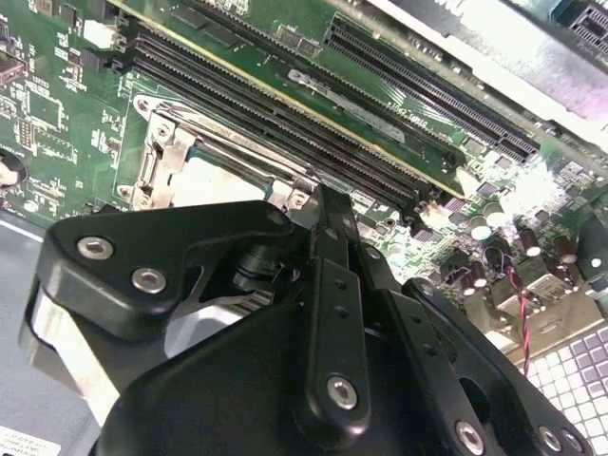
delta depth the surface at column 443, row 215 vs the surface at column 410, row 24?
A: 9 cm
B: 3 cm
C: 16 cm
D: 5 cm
A: 9 cm
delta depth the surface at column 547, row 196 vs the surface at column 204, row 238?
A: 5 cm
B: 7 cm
B: 7 cm
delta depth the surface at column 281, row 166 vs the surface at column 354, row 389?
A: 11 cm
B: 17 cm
A: 11 cm
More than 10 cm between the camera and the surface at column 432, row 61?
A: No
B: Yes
A: No
